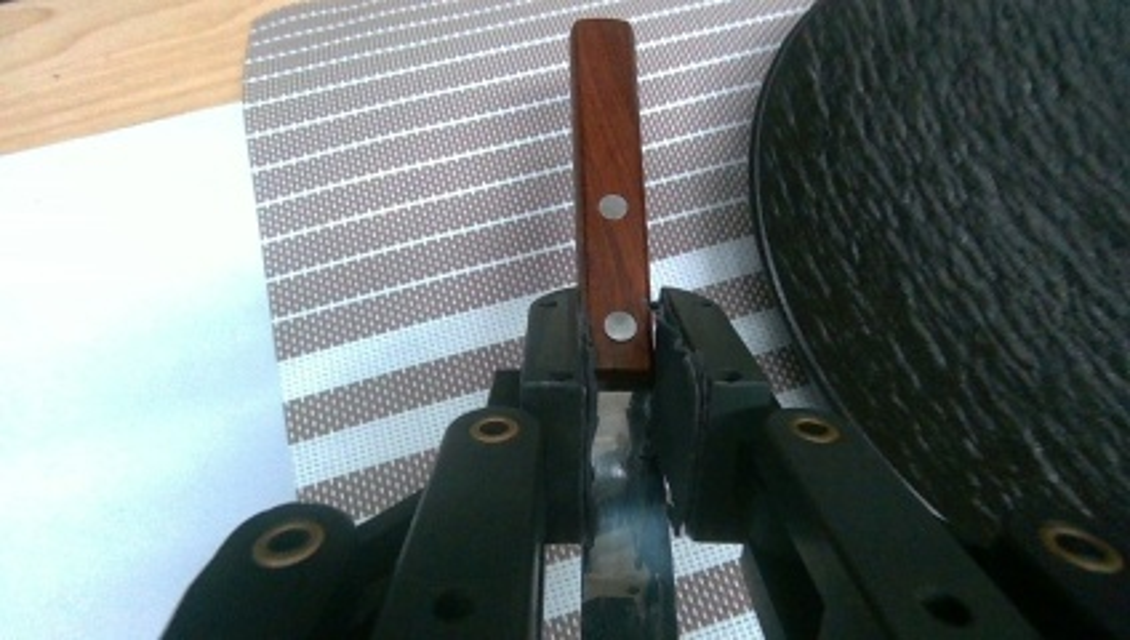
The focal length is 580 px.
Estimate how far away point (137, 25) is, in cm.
22.2
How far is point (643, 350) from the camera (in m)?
0.09
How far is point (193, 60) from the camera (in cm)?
21.5
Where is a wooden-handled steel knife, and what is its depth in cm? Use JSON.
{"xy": [608, 188], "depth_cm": 10.5}
